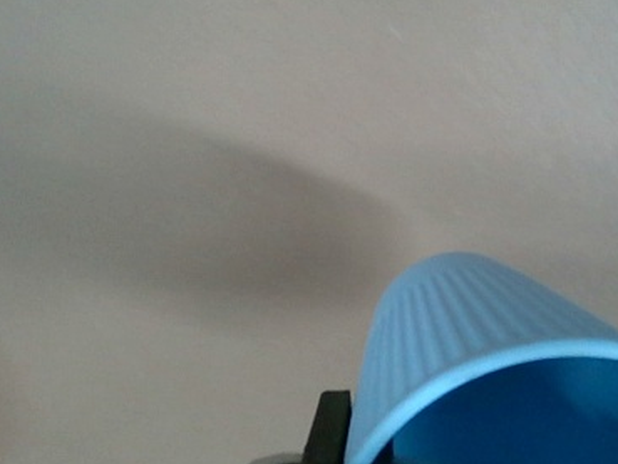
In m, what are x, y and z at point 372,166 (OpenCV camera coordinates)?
(0.027, -0.028, 0.276)

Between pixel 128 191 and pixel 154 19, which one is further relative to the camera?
pixel 128 191

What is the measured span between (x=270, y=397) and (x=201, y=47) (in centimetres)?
16.0

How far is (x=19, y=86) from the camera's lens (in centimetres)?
27.4

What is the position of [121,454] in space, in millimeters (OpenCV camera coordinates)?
(-87, 105, 322)

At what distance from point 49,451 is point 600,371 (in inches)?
10.07

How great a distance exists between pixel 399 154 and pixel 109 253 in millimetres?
132

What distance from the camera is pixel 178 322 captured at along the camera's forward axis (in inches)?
11.86

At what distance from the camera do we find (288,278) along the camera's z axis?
11.52 inches

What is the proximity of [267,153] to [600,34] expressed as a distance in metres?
0.15

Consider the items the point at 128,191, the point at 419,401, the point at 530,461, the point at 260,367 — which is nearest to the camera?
the point at 419,401

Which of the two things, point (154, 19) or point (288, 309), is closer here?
point (154, 19)

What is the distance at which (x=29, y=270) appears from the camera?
297 millimetres

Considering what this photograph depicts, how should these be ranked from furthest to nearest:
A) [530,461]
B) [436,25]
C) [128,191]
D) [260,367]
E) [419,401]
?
[260,367] → [128,191] → [436,25] → [530,461] → [419,401]

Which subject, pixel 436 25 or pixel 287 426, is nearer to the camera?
pixel 436 25

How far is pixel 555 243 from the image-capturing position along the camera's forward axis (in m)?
0.28

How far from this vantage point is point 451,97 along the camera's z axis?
266mm

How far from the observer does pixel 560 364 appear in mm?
205

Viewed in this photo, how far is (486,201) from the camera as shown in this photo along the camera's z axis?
0.28m

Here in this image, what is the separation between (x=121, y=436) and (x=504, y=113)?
23.0 cm

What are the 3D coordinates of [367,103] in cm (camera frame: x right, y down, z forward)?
(2.5, -5.4, 26.8)

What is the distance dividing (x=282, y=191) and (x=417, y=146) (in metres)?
0.06

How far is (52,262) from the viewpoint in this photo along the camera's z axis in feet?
0.97
